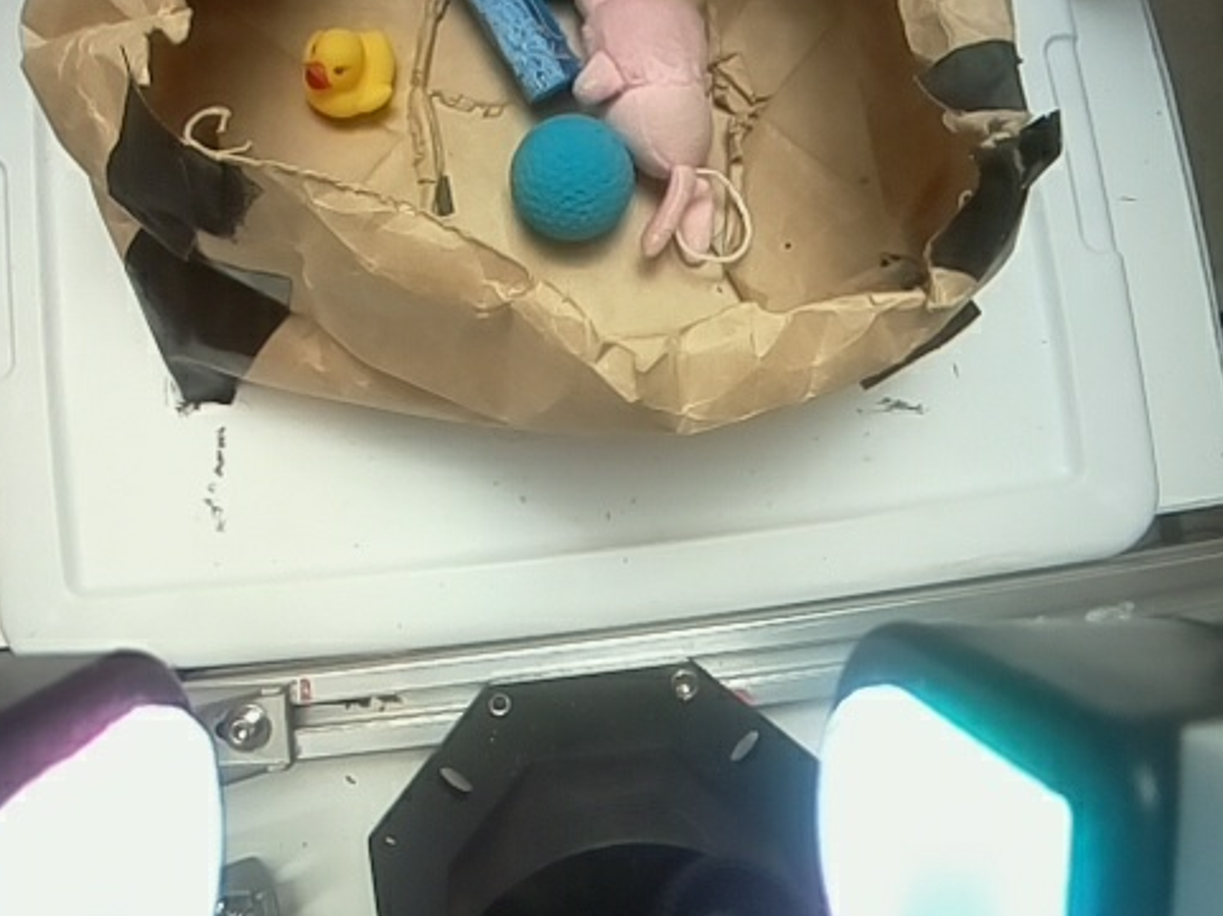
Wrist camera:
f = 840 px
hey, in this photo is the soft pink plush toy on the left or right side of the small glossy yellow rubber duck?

right

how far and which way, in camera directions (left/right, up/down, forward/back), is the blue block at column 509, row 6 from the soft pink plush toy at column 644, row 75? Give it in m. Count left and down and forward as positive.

[0.039, -0.028, 0.015]

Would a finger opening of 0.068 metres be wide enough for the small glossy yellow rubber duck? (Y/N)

Y

